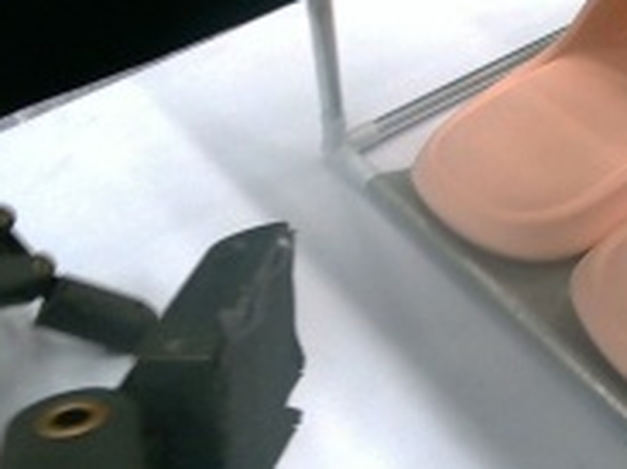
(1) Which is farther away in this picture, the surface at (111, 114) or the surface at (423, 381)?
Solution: The surface at (111, 114).
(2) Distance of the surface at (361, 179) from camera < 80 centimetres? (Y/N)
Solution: Y.
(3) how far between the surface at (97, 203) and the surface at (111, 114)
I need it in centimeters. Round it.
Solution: About 7 centimetres.
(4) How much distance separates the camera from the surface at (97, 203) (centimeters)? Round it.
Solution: About 36 centimetres.
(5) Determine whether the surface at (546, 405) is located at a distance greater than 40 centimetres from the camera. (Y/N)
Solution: N.
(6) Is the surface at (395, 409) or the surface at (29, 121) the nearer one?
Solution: The surface at (395, 409).
